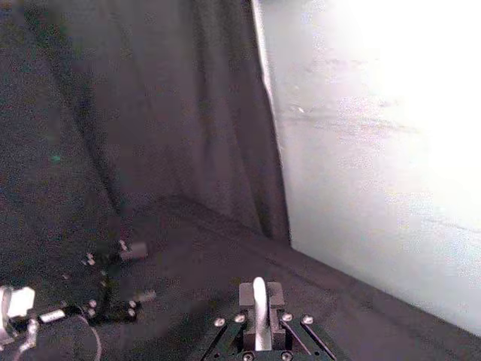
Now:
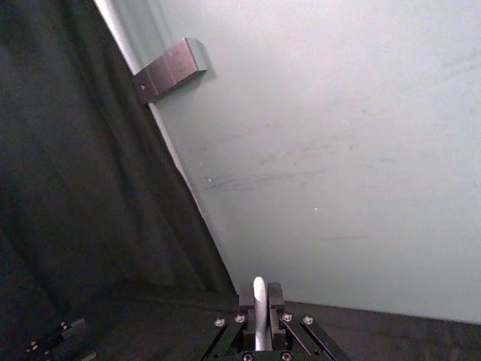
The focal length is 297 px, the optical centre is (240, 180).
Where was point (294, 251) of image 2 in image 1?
[378, 220]
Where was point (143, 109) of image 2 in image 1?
[243, 2]
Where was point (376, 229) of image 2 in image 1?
out of view
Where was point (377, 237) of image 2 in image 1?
out of view
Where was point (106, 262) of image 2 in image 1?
[167, 171]
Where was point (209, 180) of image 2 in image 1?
[300, 109]
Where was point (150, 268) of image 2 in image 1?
[209, 189]
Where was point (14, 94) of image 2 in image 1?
out of view
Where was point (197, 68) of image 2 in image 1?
out of view
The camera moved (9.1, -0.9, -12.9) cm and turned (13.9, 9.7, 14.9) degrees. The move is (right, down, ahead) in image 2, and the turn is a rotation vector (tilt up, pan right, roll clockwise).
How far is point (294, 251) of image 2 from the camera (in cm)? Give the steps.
In image 1: (378, 220)
Lens distortion: small
Without the rotation = (378, 220) rotated by (-13.9, -9.7, -14.9) degrees = (341, 260)
Parallax in x = 341 - 294 = 47 px
Pixels from centre = 341 - 240 = 101 px
Depth = (focal length * move right - pixels from centre * move ahead) / parallax = (297 * 9.1 - 101 * (-12.9)) / 47 = (2702.7 - (-1302.9)) / 47 = 4005.6 / 47 = 85.2 cm
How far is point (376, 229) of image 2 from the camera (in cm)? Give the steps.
In image 1: out of view, so can't triangulate
Depth by eye ~ 69.8 cm
